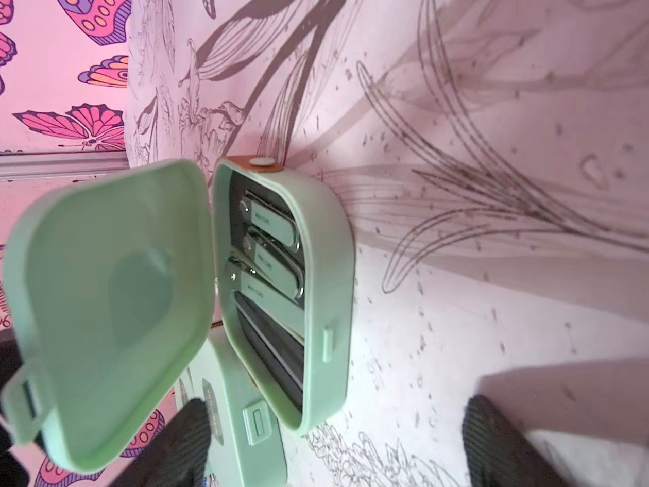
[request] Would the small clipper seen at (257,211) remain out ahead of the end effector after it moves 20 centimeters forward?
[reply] no
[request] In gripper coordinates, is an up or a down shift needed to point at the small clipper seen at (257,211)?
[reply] up
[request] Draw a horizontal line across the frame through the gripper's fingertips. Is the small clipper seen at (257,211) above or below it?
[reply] above
